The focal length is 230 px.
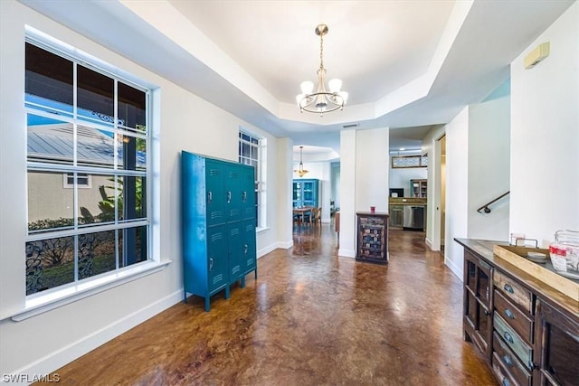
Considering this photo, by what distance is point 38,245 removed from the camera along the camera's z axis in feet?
5.99

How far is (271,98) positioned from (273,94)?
77 mm

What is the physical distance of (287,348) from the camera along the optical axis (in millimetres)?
2066

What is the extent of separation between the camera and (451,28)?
6.65 ft

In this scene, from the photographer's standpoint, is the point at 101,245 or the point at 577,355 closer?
the point at 577,355

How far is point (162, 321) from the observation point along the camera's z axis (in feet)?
8.19

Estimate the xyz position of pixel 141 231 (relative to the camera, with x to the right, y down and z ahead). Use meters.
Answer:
(-1.70, 0.45, 2.66)

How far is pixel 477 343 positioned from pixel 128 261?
11.2ft

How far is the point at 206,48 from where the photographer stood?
241 centimetres

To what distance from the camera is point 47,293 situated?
6.12 ft

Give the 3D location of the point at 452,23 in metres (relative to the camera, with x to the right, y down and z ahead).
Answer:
(1.42, -1.47, 2.01)

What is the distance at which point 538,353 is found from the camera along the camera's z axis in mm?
1224

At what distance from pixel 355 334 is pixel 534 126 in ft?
8.07

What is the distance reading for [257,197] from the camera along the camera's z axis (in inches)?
201

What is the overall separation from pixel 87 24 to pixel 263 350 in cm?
305

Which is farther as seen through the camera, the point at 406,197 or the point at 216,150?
the point at 406,197

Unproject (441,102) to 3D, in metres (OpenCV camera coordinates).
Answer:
(2.23, -1.32, 3.38)

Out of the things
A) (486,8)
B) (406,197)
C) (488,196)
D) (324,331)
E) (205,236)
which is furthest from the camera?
(406,197)

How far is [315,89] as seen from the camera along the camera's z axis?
3.68m

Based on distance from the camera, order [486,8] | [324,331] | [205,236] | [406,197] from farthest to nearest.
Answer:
[406,197], [205,236], [324,331], [486,8]

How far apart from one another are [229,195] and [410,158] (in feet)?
26.9

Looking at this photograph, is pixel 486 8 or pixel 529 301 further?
pixel 486 8

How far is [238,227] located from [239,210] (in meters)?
0.25
